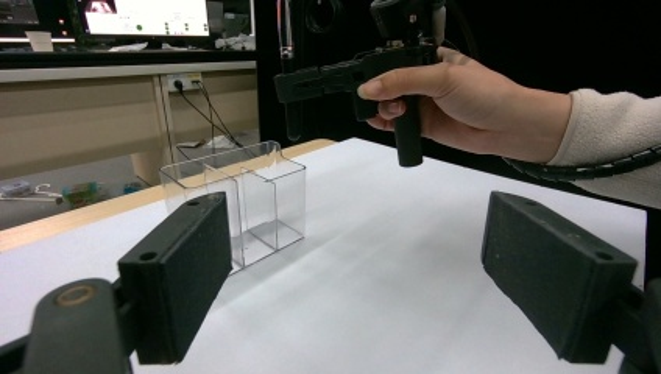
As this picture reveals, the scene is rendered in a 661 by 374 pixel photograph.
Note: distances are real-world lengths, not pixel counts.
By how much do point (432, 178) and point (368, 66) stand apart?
1.106 ft

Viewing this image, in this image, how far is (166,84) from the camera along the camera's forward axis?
136.8 centimetres

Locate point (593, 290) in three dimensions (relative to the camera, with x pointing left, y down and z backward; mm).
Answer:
(-51, 20, -66)

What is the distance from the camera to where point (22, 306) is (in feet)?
0.920

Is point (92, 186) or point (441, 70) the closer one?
point (441, 70)

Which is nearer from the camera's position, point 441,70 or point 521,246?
point 521,246

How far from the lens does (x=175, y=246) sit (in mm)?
67

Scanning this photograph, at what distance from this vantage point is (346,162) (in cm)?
61.9

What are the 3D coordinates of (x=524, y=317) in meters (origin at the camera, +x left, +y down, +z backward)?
(-0.167, 0.112, -0.290)

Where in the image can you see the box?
(234,203)

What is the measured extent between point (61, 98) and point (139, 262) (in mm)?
1512

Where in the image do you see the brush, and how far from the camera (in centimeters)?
[290, 117], 31.1 centimeters

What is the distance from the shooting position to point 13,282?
12.02 inches

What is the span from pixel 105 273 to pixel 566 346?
368mm

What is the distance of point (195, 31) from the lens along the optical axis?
1.558m

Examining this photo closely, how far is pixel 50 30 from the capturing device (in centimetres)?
132.1

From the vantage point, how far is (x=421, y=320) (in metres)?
0.284

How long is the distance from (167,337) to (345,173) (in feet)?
1.679

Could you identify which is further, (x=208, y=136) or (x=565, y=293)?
(x=208, y=136)
